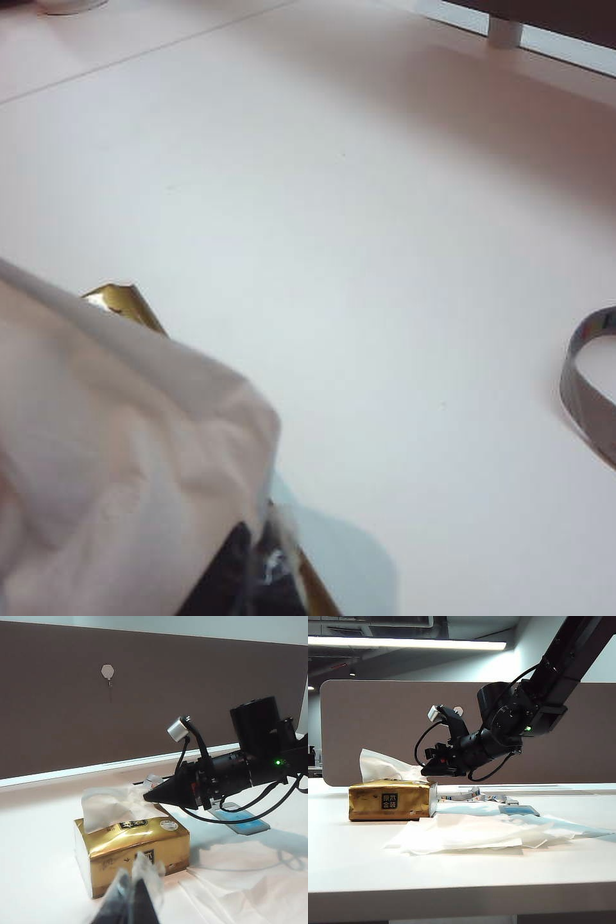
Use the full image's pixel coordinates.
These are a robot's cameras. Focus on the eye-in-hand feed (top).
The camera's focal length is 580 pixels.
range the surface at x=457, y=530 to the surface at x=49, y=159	31.8 centimeters
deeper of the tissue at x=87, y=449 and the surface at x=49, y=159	the surface at x=49, y=159
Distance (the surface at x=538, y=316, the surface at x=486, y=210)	7.4 centimeters
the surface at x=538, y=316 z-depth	23.6 centimeters
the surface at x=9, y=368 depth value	13.6 centimeters
